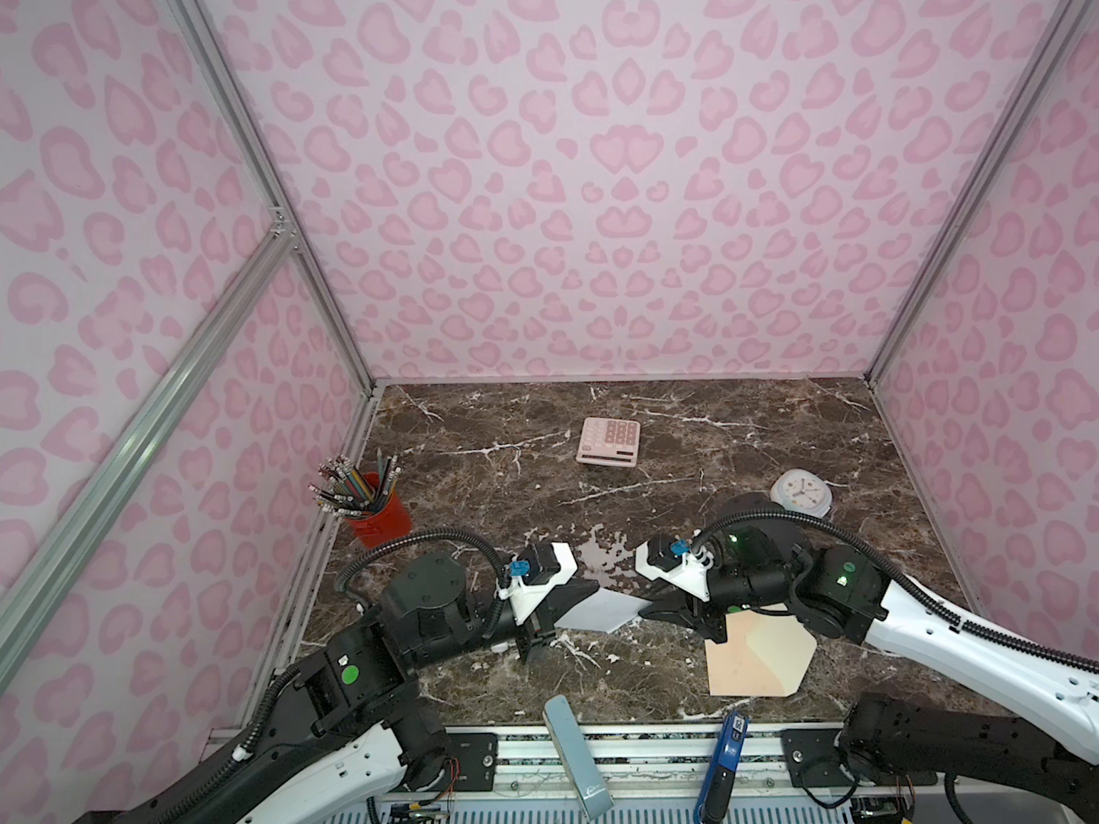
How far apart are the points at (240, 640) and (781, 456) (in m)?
1.020
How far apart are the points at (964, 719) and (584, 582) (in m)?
0.429
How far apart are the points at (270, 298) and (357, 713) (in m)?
0.763
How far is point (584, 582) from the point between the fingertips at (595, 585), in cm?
2.3
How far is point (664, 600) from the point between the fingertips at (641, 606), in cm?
5.7
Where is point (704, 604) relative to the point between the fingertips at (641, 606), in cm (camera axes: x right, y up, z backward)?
6.4, 2.9, 7.9
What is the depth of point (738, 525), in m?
0.546
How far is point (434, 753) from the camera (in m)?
0.653
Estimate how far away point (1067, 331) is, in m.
0.781
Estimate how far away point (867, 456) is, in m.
1.089
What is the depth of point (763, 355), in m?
1.228
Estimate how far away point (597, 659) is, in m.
0.843
